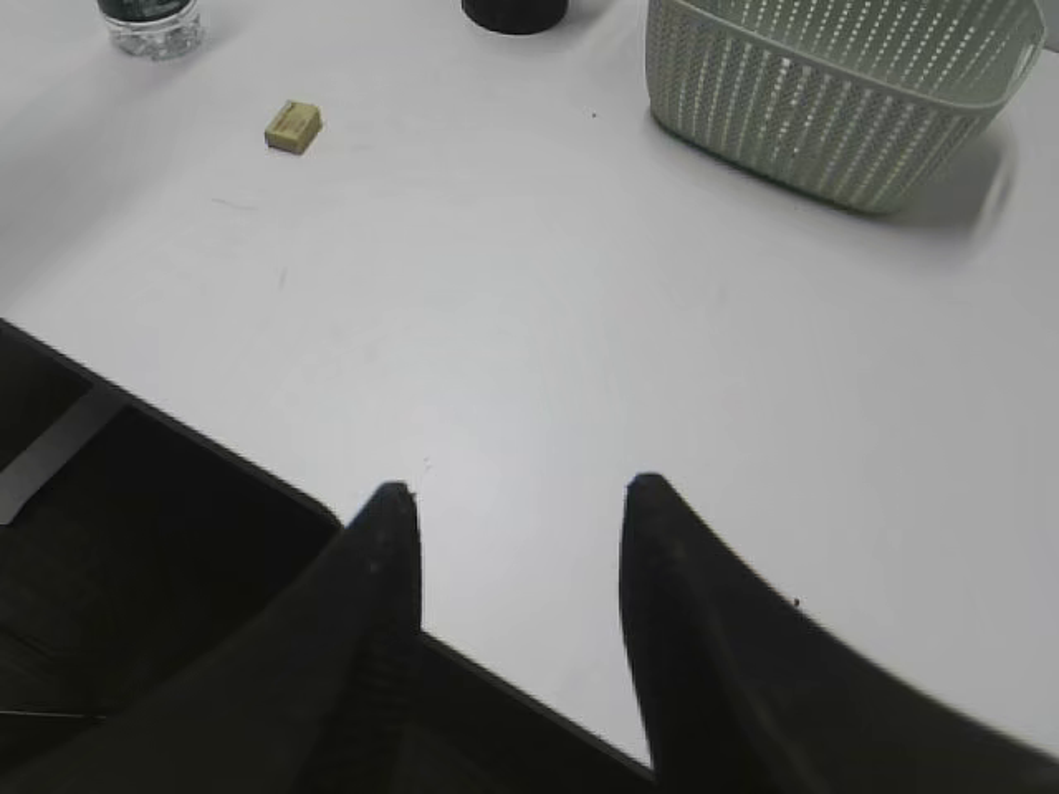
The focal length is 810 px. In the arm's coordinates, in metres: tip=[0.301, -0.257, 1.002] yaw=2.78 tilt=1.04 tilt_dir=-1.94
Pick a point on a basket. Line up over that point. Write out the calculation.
Basket: at (826, 100)
Going straight down, the gripper lands at: (509, 782)
Error right in the image ≈ 0.167 m
Error up in the image ≈ 0.309 m
Image right, in the arm's axes = (cos(yaw), sin(yaw)) = (cos(2.78), sin(2.78)) = (-0.935, 0.354)
Image up, in the arm's axes = (-sin(yaw), cos(yaw)) = (-0.354, -0.935)
Move = error right × image right + error up × image up = 0.167 × (-0.935, 0.354) + 0.309 × (-0.354, -0.935) = (-0.266, -0.230) m
New position = tip + move = (0.301, -0.257) + (-0.266, -0.230) = (0.035, -0.487) m
Length of the move = √((-0.266)² + (-0.230)²) = 0.352 m
Lined up before moving (within 0.02 m)? 0.352 ≥ 0.02, so no
